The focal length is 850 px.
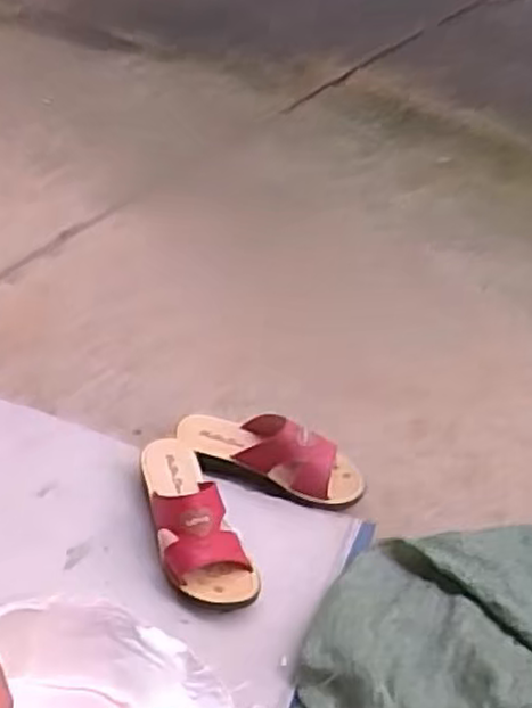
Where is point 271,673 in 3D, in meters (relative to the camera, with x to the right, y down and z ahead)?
(0.006, 0.311, 0.796)

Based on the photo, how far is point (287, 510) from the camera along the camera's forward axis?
37.84 inches

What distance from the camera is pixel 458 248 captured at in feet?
4.850

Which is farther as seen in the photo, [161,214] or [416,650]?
[161,214]

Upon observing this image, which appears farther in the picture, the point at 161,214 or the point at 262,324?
the point at 161,214

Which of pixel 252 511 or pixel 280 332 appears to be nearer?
pixel 252 511

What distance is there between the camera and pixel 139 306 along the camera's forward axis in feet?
4.220

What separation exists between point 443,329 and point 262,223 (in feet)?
1.484

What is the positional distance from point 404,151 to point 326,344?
630 mm

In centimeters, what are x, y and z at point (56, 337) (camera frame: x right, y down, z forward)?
(-29.2, -2.2, 119.2)

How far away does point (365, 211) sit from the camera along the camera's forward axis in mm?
1609

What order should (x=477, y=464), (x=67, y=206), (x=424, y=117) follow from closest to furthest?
(x=477, y=464) < (x=67, y=206) < (x=424, y=117)

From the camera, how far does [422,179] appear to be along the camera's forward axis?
5.350 ft

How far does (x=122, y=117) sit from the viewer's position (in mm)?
1881

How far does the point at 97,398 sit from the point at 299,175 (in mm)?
792

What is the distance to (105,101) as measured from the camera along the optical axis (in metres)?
1.919

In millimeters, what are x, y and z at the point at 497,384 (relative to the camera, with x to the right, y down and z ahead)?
(323, 43, 1186)

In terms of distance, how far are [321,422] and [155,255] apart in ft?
1.535

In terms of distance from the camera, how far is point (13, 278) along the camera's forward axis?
4.182 feet

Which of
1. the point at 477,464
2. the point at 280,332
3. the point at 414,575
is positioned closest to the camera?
the point at 414,575

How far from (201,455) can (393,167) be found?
89.7 centimetres

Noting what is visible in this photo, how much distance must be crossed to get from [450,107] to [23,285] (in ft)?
3.284

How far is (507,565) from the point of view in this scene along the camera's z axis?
2.993ft
